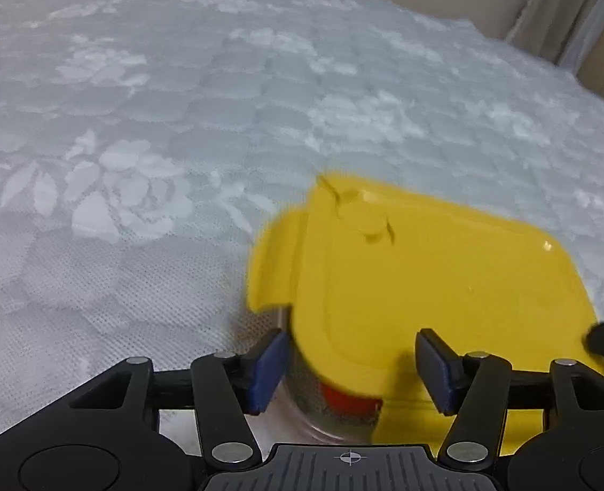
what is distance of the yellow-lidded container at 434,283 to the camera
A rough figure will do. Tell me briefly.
Around 187 mm.
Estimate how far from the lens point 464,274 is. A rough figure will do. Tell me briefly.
195 mm, roughly.
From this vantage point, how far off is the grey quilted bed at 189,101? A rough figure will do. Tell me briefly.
The grey quilted bed at 189,101 sits about 393 mm away.
